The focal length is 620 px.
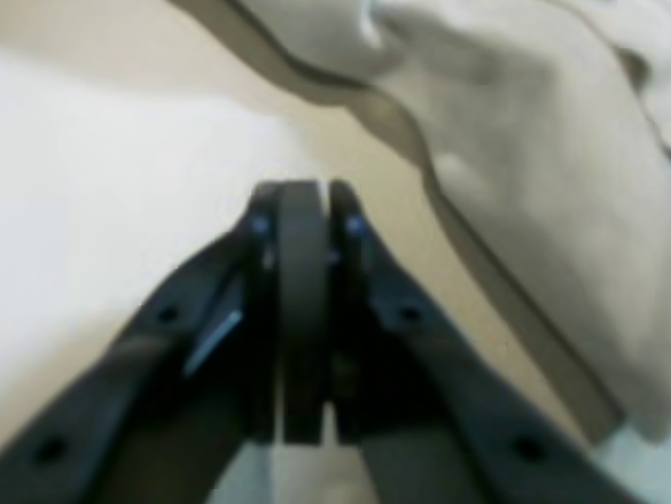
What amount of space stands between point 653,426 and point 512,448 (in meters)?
0.137

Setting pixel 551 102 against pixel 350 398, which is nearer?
pixel 350 398

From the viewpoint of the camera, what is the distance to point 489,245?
0.547 feet

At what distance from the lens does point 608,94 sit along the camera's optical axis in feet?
0.503

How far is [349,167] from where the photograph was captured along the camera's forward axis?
0.514ft

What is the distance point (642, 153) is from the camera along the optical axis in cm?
15.9

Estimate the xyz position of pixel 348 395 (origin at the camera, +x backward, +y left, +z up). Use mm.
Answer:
(-101, -2, -23)

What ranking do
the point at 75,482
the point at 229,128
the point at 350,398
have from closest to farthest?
the point at 75,482 → the point at 350,398 → the point at 229,128

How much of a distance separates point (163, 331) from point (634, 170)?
12.8 cm

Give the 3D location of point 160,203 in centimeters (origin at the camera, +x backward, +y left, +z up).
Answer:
(-13.9, 4.0, 1.1)

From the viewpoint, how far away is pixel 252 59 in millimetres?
150

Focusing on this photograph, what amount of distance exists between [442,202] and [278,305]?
78mm

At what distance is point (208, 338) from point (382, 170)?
0.089 metres

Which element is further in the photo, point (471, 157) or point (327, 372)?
point (471, 157)

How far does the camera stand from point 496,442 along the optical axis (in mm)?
64

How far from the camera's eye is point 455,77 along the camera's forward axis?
151mm

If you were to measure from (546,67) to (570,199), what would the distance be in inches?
1.28

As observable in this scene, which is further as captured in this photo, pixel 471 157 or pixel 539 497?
pixel 471 157

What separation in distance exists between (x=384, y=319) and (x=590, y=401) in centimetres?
12.0

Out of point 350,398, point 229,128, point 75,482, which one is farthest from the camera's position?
point 229,128

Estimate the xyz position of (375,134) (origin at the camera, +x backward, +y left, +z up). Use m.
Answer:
(-0.160, -0.010, 0.030)

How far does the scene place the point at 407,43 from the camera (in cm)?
14.5

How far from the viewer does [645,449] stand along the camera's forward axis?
203 millimetres
